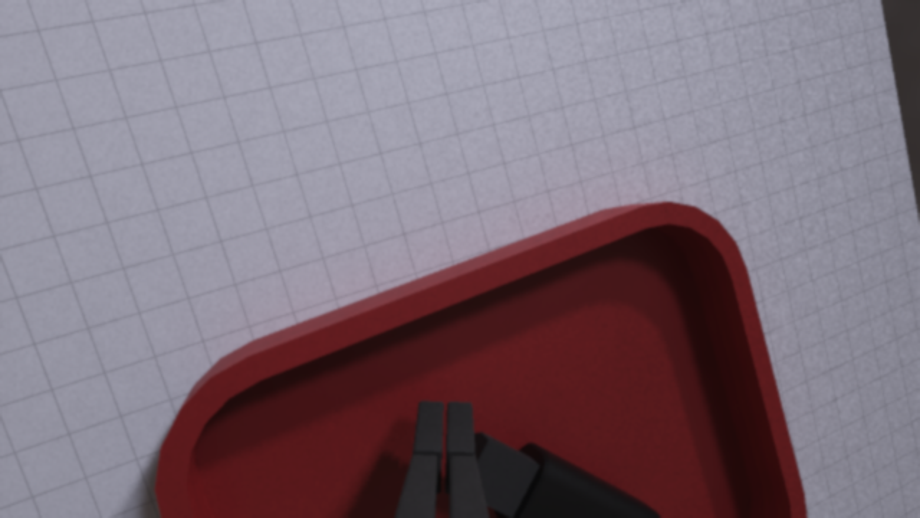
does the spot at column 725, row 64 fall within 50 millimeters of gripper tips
no
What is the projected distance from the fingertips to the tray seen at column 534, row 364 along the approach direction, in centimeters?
~1.8 centimeters
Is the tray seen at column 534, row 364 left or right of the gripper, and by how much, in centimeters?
right: 2.2 centimeters
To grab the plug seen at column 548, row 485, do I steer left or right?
right
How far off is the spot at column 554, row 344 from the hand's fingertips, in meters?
~0.035 meters
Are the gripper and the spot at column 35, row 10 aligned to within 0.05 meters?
no
